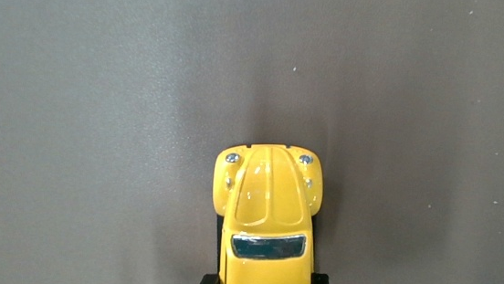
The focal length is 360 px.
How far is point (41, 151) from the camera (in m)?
0.151
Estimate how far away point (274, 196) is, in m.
0.139
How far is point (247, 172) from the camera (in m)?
0.141
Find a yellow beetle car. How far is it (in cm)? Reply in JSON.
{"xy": [267, 184], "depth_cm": 14.0}
